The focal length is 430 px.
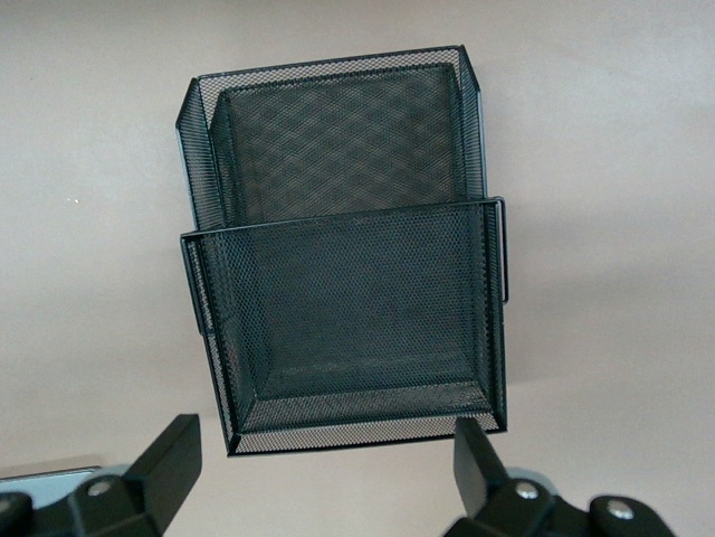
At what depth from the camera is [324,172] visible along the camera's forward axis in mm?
473

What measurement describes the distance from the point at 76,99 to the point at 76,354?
0.974 ft

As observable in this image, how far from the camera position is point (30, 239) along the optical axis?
495 mm

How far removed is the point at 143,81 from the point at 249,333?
0.958 feet

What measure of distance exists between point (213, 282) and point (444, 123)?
28.6cm

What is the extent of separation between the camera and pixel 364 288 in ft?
1.624

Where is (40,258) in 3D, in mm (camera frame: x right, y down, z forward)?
(-373, -13, 499)

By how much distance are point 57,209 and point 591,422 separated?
682mm

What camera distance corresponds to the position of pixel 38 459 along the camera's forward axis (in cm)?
55.8

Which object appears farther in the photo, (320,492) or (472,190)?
(320,492)

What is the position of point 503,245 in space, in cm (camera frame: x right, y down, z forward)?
(11.4, -2.0, 34.5)

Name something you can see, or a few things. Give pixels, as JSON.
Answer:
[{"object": "black mesh tray", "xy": [346, 324]}]

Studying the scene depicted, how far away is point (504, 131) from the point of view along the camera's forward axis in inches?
18.11

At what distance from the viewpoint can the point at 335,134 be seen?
464mm

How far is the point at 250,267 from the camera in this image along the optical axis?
1.538ft

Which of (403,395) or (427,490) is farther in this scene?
(427,490)

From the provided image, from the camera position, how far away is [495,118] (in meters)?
0.458

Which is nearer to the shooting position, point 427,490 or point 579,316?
point 579,316
